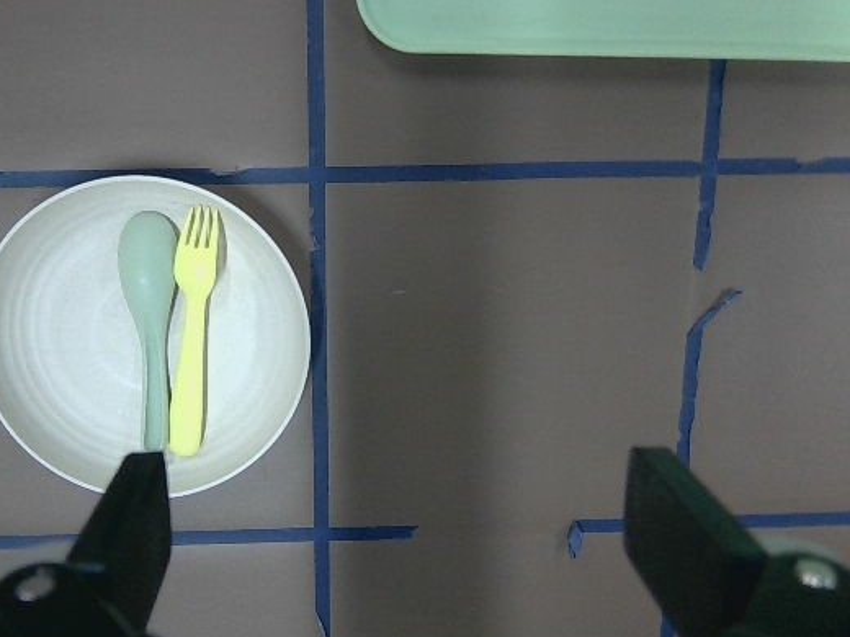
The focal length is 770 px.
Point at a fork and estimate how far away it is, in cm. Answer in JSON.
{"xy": [198, 244], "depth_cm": 45.0}
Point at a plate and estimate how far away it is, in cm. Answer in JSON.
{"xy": [53, 330], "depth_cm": 47.5}
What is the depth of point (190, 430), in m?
0.475
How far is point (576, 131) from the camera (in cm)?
45.6
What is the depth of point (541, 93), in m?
0.451
